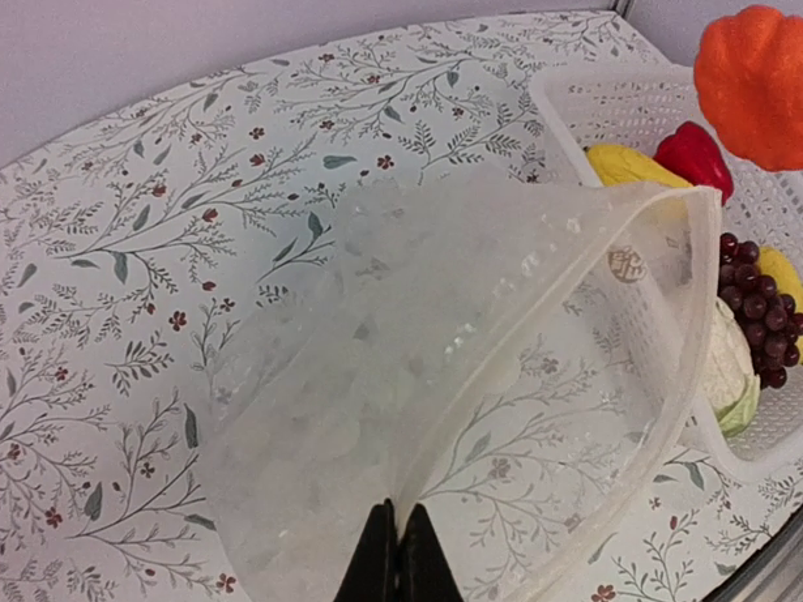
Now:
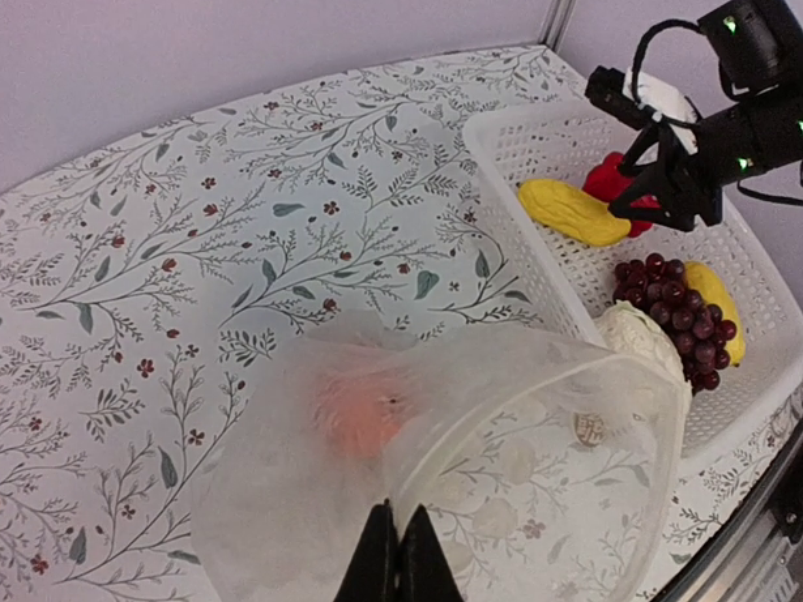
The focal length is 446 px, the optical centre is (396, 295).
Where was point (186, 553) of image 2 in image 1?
[203, 517]
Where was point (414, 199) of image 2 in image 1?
[474, 157]
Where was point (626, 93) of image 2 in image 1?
moved
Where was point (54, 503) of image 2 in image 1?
[73, 456]
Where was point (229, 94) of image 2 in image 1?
[281, 46]
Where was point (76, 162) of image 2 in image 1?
[122, 112]
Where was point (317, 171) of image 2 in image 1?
[372, 124]
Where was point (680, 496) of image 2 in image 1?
[733, 502]
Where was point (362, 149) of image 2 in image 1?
[421, 104]
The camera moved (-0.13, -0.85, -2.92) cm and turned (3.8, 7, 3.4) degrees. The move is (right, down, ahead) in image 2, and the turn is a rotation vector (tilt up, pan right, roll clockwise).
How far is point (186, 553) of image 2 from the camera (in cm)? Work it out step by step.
Same point in image 1: (203, 517)
Lens distortion: too large to triangulate
Depth ≈ 27.4 cm
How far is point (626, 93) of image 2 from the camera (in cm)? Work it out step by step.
Same point in image 1: it moved, so can't triangulate
Depth ≈ 27.3 cm
